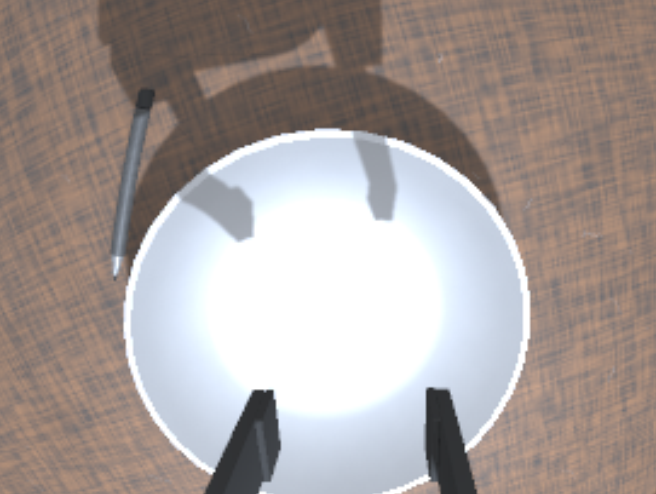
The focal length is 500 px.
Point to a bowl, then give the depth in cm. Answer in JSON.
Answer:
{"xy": [328, 311], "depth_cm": 24.7}

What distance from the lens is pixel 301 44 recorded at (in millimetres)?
220

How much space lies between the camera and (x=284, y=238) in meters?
0.237

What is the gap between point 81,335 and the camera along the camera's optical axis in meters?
0.248

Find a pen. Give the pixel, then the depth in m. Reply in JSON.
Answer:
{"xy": [129, 177], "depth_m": 0.223}

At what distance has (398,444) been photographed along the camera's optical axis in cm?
24.4

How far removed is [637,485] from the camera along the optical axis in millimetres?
298

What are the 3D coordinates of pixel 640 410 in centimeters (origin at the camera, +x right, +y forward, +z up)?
(21.1, 27.9, -10.6)

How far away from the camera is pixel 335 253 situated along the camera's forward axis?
24.0cm

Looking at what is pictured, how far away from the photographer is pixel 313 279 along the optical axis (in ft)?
0.797

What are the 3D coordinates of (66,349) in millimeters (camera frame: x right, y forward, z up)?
(-147, 250, -53)

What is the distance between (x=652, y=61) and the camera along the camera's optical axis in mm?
225
